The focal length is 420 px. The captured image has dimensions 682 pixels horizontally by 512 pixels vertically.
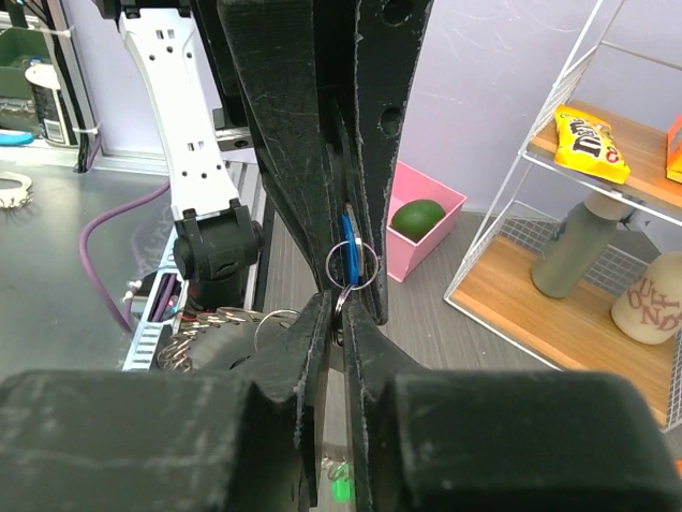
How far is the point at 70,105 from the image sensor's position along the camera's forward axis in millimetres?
643

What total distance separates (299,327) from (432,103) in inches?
25.86

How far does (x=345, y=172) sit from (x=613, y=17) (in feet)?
2.064

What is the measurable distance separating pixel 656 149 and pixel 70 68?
0.778 metres

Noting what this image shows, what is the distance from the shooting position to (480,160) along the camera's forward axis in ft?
2.479

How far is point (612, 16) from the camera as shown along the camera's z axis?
1.875 feet

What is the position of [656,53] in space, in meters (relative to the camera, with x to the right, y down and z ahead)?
(0.479, -0.307, 0.628)

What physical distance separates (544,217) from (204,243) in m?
0.615

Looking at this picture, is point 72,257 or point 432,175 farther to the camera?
point 432,175

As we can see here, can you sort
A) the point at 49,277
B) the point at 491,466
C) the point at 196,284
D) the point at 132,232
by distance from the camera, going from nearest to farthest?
the point at 491,466, the point at 196,284, the point at 49,277, the point at 132,232

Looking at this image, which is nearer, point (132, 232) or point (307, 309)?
point (307, 309)

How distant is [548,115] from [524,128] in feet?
0.958

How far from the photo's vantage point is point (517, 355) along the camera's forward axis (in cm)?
54.4

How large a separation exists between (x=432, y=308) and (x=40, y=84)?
684 millimetres

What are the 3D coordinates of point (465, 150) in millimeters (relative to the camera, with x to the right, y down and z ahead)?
(223, -187, 745)

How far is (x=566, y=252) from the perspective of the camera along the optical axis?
0.566 meters

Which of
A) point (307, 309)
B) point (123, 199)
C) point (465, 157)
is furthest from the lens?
point (465, 157)

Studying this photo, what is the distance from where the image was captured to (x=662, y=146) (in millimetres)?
473

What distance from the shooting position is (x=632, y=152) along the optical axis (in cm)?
45.0

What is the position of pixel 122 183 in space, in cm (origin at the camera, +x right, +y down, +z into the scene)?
(-34.9, -11.7, 66.9)

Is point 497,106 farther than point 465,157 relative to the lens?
No

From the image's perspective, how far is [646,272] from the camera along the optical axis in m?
0.557

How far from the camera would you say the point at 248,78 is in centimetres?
11.0
